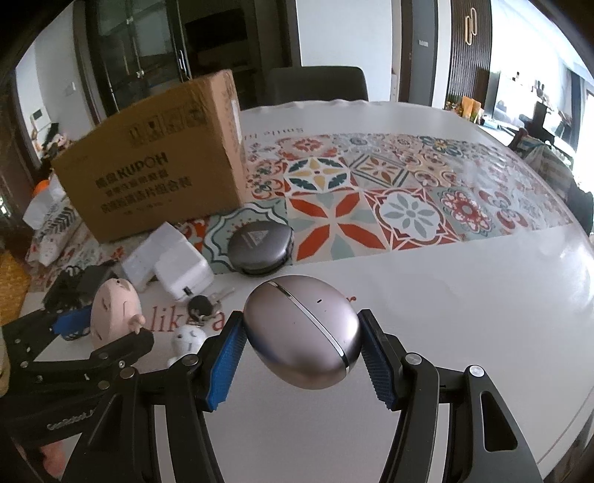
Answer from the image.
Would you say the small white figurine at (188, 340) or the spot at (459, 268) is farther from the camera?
the spot at (459, 268)

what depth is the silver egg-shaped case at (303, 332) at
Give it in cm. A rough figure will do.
9 cm

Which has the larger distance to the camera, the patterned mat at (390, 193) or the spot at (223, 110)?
the patterned mat at (390, 193)

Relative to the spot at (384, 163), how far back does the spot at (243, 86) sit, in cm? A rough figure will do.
212 cm

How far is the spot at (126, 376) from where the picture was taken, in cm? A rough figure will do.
6 cm

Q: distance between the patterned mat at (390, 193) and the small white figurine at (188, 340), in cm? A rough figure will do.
26 cm

